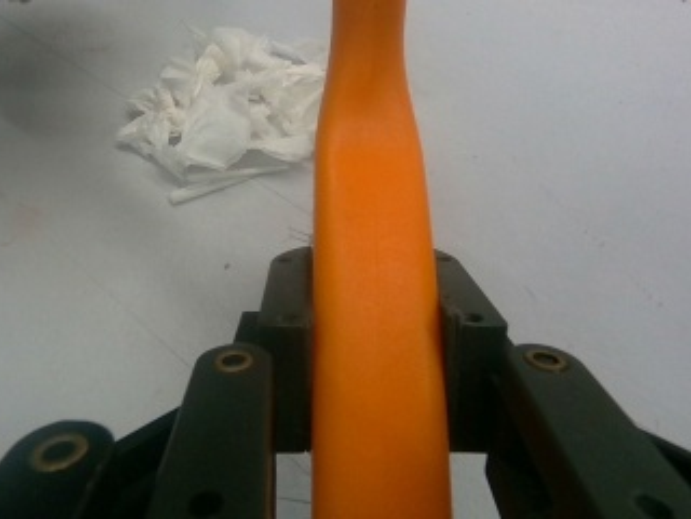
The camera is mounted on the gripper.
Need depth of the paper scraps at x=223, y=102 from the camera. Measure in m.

Around 0.234 meters

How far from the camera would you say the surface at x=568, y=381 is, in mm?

Around 69 millimeters

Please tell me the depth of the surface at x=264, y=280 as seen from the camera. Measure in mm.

Around 213 millimeters

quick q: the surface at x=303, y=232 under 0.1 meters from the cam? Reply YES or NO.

NO

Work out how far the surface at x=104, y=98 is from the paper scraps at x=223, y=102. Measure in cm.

Around 9.8 centimeters

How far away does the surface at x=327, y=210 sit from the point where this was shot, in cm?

Around 9.6 centimeters

